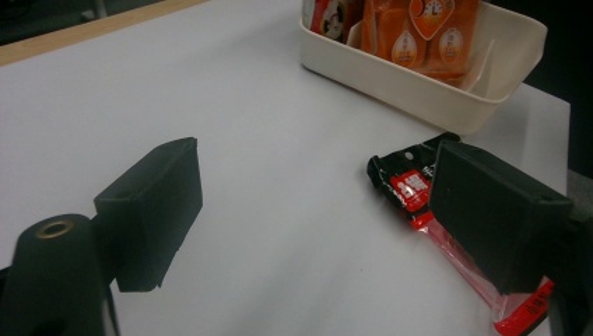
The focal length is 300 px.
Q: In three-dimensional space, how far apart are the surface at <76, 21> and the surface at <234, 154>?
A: 185.6 centimeters
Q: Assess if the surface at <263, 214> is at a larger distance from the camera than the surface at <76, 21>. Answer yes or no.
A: no
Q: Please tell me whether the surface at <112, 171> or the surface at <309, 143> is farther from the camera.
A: the surface at <309, 143>
